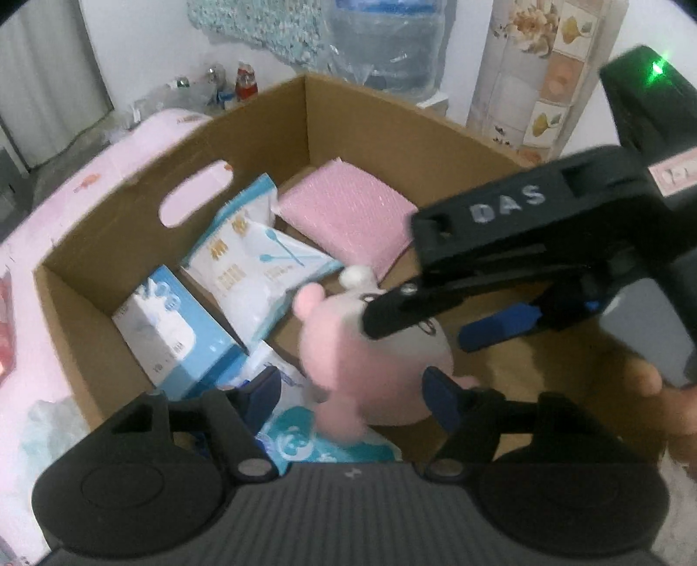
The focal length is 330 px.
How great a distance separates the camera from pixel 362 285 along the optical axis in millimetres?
204

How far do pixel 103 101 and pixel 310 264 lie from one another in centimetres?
219.6

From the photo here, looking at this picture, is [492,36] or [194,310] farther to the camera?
[492,36]

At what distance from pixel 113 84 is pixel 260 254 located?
1.922 m

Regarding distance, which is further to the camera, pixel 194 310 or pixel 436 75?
pixel 436 75

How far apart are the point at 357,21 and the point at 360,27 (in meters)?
0.012

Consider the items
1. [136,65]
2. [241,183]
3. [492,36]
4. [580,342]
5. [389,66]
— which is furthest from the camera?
[136,65]

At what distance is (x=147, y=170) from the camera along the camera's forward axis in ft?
0.592

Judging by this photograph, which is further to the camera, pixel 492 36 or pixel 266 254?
pixel 492 36

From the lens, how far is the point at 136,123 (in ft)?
4.120

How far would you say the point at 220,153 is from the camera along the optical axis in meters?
0.225

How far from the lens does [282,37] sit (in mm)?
891

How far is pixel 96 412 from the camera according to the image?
4.08 inches

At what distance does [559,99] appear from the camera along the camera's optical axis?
0.374m

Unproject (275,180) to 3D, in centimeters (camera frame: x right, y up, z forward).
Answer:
(-7.3, 10.8, 28.9)

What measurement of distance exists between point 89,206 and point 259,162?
11.06 inches

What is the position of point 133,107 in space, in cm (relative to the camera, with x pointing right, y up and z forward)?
(-121.1, 103.7, 127.2)

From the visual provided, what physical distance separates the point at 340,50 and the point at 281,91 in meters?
0.441

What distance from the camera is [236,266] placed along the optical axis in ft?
0.719

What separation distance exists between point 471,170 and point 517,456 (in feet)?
0.652

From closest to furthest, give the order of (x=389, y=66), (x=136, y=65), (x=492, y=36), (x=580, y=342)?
(x=580, y=342) < (x=492, y=36) < (x=389, y=66) < (x=136, y=65)

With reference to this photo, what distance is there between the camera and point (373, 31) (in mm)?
461

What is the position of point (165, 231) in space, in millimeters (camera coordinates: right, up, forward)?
(-144, 49, 220)
